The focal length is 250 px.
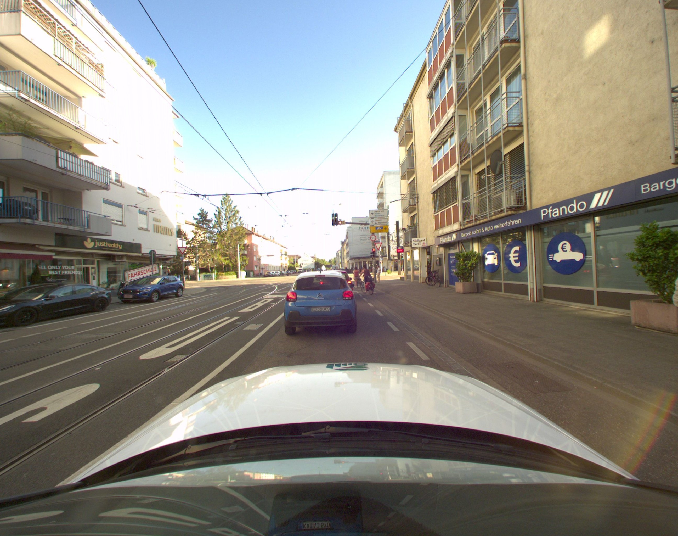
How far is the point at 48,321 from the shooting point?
9.88 metres

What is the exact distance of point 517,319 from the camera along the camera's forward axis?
610cm

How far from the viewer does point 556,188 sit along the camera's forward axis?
24.2 ft

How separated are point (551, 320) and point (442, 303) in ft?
11.6

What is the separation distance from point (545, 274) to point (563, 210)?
2.35 meters

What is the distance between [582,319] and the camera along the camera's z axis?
18.3 ft

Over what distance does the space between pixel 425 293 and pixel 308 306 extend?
27.6ft

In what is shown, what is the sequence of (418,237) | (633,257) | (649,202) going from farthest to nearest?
(418,237)
(649,202)
(633,257)

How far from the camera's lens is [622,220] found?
8512 millimetres

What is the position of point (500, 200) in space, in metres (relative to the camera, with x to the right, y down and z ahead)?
(5.57, -2.31, 9.00)

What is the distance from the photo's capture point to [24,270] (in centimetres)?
1289

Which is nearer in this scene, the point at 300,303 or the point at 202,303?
the point at 300,303

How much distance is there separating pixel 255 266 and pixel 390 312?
59.5 meters

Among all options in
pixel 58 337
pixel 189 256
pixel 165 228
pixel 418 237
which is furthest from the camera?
pixel 189 256

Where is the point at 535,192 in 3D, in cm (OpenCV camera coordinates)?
(613, -234, 810)

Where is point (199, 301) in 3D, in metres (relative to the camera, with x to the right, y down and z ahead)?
(-7.68, 1.84, 13.52)

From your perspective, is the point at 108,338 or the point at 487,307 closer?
the point at 108,338

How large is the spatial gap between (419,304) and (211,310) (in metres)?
8.11

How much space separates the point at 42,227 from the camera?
12.3m

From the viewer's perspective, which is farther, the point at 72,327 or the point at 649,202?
the point at 72,327

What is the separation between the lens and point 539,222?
312 inches

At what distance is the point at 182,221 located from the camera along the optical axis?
26.8m

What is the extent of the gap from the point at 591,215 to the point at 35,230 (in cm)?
2318
